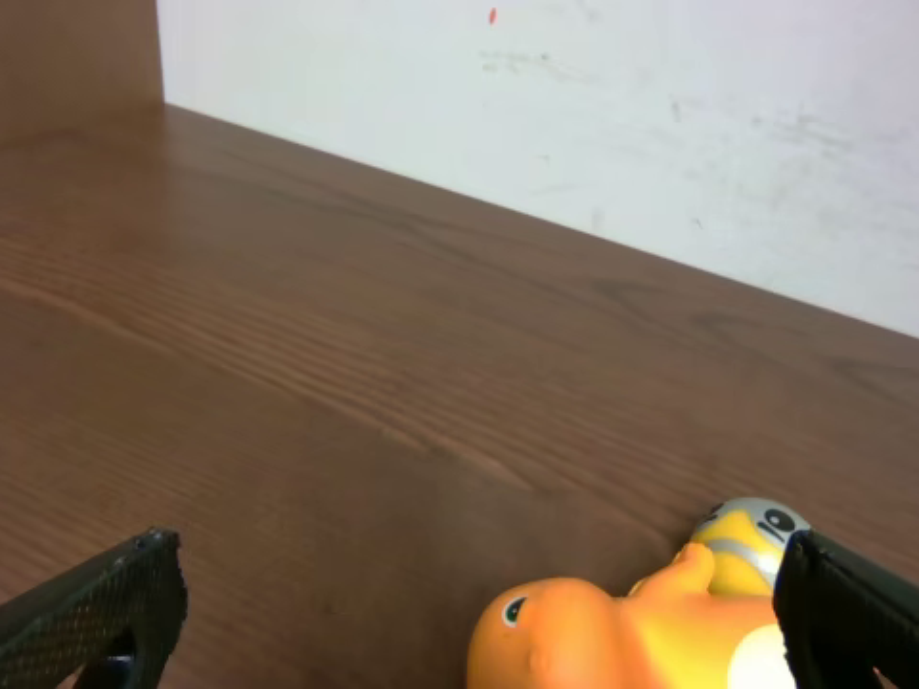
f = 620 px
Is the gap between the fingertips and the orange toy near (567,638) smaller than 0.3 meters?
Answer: Yes
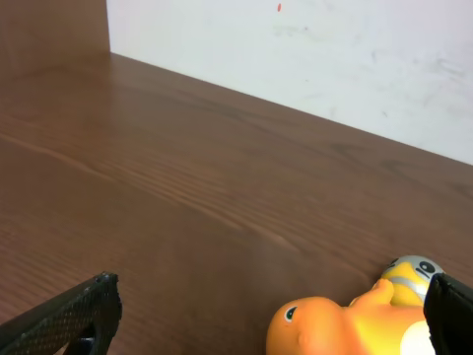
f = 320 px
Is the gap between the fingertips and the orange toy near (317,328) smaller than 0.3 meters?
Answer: Yes
